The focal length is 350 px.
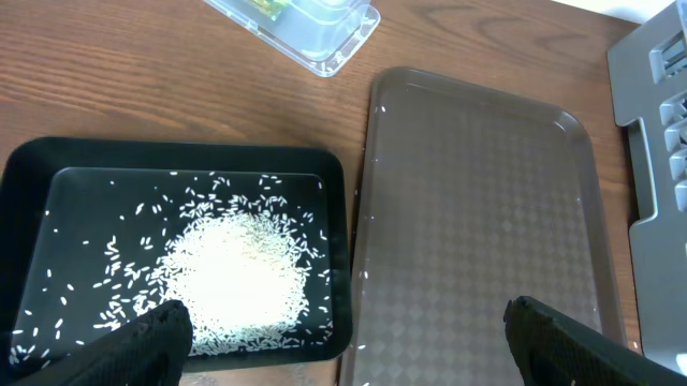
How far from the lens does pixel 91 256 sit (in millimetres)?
292

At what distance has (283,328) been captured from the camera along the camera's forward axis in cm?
30.7

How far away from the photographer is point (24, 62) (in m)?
0.342

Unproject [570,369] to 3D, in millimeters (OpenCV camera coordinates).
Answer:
(45, 35, 69)

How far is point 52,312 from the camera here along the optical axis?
0.272m

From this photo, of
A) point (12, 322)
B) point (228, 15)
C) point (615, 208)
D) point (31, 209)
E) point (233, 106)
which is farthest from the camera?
point (615, 208)

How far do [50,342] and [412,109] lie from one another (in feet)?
1.346

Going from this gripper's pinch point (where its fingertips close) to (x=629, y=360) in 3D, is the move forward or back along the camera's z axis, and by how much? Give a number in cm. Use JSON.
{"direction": "back", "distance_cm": 3.7}

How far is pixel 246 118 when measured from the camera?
375 millimetres

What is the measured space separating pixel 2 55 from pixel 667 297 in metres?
0.729

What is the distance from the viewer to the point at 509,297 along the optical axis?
36.6cm

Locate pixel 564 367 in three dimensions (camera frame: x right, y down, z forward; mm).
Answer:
(45, 36, 71)

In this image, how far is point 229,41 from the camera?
0.405 m

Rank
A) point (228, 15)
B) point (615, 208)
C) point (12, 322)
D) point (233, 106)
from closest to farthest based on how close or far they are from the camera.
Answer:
point (12, 322)
point (233, 106)
point (228, 15)
point (615, 208)

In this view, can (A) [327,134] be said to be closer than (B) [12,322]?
No

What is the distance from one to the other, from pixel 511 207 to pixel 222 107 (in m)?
0.346

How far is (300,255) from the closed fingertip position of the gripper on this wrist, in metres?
0.243

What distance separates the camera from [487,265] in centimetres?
37.5

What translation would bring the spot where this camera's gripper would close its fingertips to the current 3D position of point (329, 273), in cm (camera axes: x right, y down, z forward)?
(-1.6, 4.3, 23.8)

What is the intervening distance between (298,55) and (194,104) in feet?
0.440

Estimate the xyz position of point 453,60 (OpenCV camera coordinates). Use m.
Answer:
(0.146, -0.183, 0.476)

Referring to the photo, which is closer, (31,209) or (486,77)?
(31,209)

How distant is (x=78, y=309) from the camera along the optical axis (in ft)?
0.906

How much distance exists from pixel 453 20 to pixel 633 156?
1.016 feet

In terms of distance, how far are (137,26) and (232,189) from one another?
0.225 m

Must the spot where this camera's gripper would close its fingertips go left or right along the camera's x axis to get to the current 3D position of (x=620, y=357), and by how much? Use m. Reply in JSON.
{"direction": "right", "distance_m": 0.048}
